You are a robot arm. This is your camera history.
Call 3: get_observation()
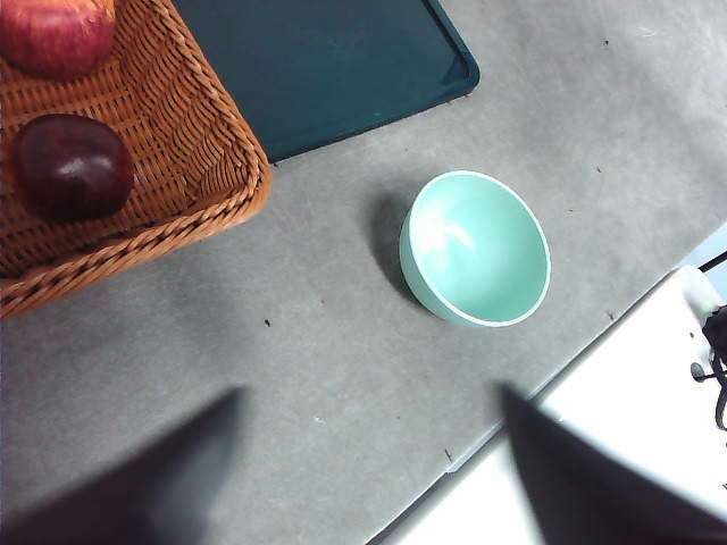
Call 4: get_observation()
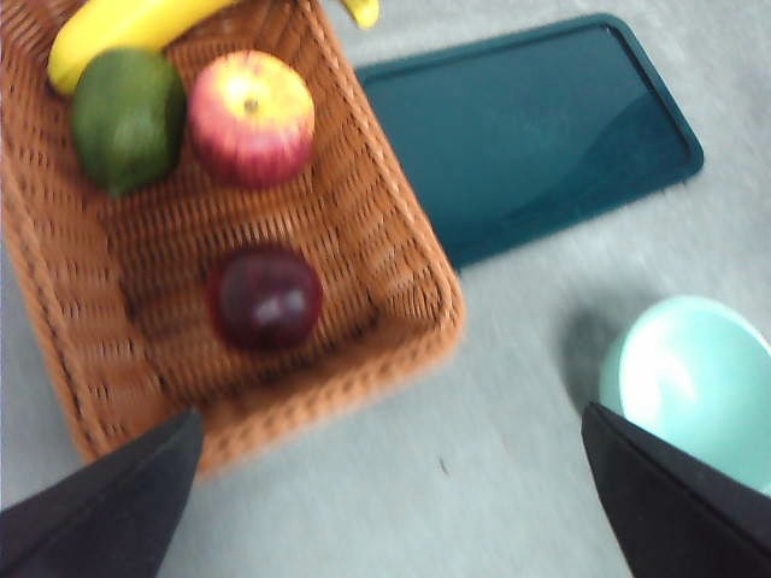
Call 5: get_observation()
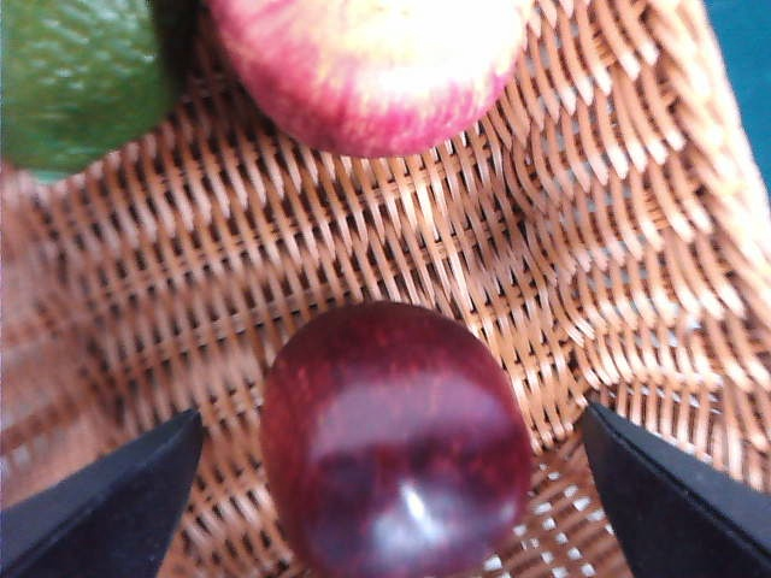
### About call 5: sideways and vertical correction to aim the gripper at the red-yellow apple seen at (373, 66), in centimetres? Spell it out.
zero centimetres to the left; seven centimetres up

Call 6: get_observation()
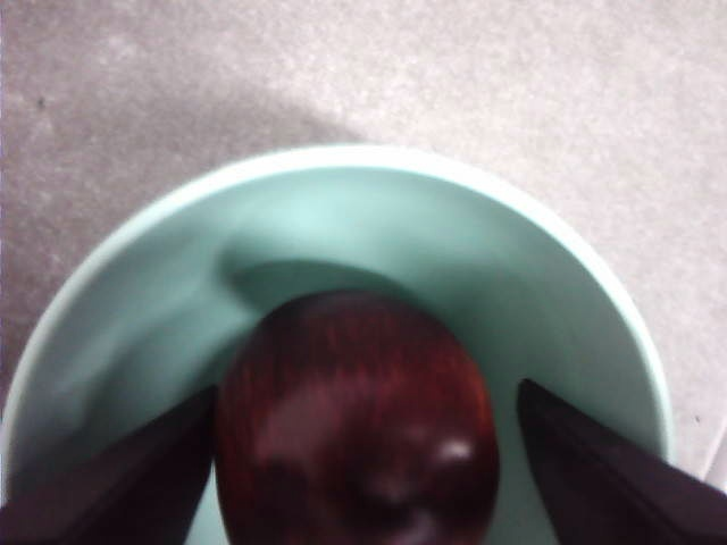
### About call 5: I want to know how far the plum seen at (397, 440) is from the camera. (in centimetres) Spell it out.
eleven centimetres

